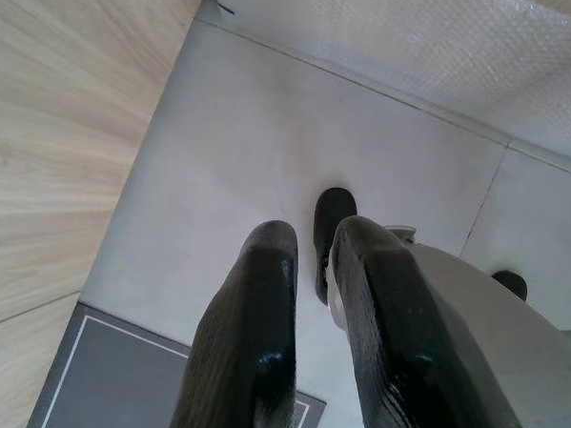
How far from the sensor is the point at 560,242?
2.093 ft

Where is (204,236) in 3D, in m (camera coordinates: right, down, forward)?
(-0.146, 0.041, 0.687)

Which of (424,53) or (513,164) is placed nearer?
(424,53)

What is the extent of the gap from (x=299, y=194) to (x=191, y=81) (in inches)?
10.86

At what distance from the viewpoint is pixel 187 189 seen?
682 mm

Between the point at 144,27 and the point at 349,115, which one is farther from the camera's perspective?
the point at 349,115

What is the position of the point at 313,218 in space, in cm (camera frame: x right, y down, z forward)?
(4.9, 0.8, 67.1)

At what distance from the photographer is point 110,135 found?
53.5cm

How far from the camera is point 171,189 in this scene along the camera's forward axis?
26.93 inches

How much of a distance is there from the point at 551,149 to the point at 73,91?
2.349 feet

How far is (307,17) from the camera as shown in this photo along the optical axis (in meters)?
0.530

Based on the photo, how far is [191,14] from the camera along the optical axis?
57.5cm

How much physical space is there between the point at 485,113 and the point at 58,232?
2.197 feet

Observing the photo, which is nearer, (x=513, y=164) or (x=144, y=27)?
(x=144, y=27)

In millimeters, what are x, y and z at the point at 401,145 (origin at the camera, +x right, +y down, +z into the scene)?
(198, -117, 643)

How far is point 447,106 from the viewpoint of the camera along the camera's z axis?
2.065ft

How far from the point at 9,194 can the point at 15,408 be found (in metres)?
0.435

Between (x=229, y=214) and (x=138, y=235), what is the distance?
17.3 centimetres

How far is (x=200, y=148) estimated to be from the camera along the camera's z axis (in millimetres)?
673

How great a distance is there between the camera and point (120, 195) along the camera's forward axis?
0.684m

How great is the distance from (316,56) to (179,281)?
0.467 m
